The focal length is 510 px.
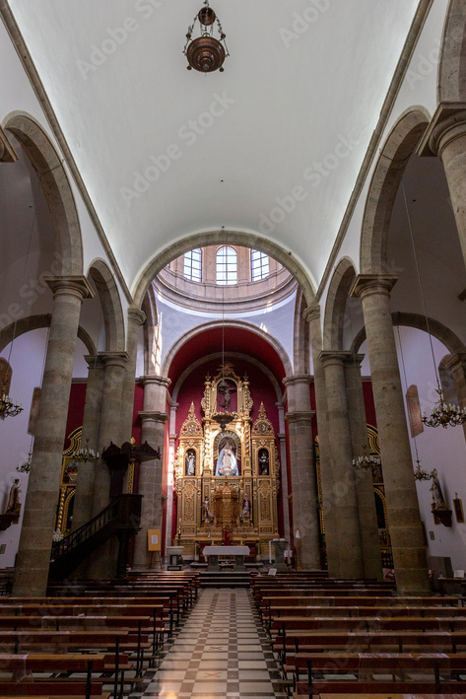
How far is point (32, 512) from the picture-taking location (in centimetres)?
770

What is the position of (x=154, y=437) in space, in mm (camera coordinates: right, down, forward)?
(-2773, 3088, 17886)

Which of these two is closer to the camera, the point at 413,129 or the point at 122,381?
the point at 413,129

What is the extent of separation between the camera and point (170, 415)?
76.7 feet

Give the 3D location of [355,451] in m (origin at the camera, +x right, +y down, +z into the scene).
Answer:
(2.91, 2.42, 12.14)

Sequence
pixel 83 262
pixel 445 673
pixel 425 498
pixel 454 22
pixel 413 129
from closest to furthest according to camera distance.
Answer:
pixel 445 673 → pixel 454 22 → pixel 413 129 → pixel 83 262 → pixel 425 498

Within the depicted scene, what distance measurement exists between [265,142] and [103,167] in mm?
3401

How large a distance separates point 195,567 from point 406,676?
1625 cm

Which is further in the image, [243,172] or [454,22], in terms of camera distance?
[243,172]

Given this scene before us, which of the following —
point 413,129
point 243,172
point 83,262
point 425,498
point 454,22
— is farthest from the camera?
point 425,498

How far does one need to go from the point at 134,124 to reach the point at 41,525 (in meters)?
7.31

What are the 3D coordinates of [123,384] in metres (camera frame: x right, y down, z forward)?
(-2.65, 0.86, 12.33)

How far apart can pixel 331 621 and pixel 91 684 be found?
2009mm

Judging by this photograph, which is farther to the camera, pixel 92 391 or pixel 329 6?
pixel 92 391

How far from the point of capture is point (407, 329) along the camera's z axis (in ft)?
62.4

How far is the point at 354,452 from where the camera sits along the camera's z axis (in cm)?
1217

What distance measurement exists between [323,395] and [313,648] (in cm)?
829

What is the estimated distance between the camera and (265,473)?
22.1 m

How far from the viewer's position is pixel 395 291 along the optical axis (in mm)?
14137

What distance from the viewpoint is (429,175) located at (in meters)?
9.94

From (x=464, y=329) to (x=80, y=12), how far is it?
1144 cm

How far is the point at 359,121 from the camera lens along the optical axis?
9.29m

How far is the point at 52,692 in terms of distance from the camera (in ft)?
9.68
